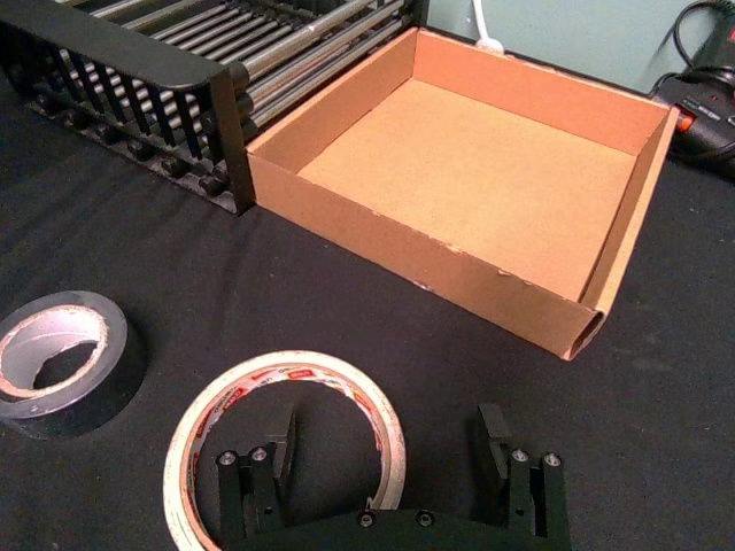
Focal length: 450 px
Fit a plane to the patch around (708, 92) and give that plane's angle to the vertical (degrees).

62

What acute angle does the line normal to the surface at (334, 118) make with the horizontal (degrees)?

1

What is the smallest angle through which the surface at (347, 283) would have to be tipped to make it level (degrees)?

0

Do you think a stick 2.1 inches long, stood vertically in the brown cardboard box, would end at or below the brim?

No

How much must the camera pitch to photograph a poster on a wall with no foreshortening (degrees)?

51

